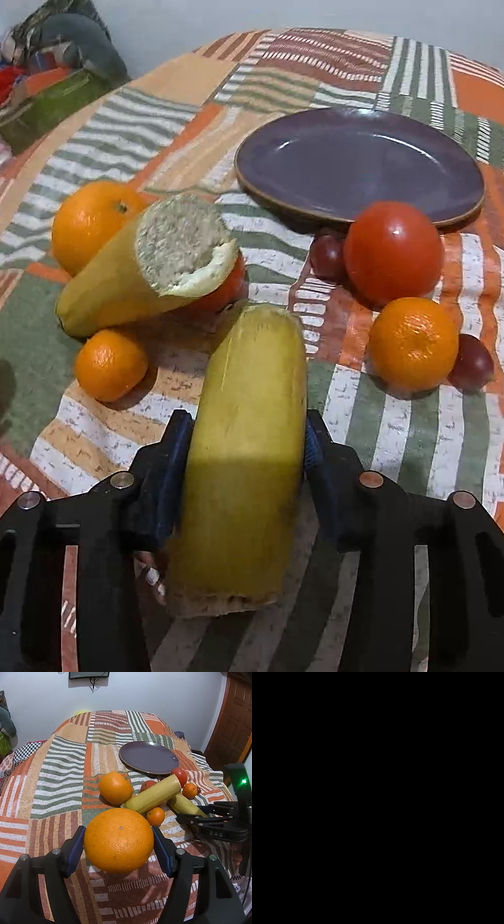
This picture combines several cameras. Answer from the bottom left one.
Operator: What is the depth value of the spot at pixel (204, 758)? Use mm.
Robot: 462 mm
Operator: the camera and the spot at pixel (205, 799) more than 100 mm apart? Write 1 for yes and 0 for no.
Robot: 1
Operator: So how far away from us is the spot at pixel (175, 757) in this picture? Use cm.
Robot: 36.0 cm
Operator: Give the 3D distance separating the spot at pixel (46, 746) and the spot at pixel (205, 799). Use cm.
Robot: 46.6 cm
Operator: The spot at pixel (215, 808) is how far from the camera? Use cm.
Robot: 18.7 cm
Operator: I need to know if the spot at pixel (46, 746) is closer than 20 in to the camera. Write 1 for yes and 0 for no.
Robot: 1
